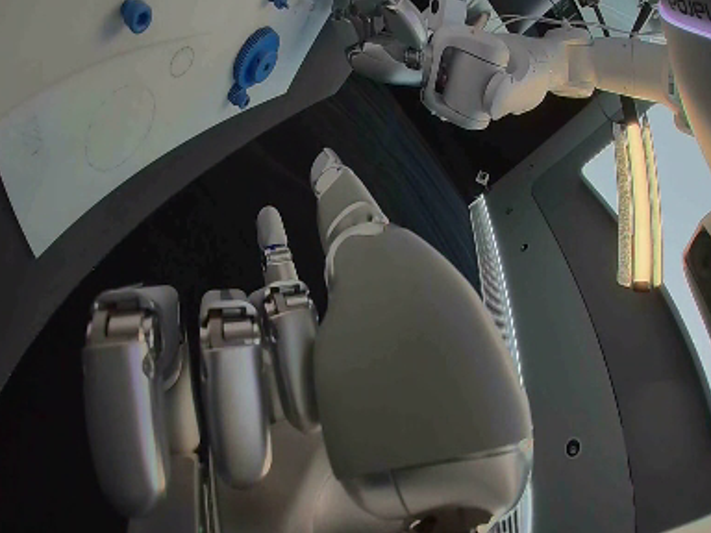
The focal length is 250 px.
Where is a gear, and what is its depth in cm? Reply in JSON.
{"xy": [254, 61], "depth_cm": 21.8}
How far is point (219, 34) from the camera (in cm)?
16.2
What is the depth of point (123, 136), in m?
0.14
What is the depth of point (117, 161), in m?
0.15
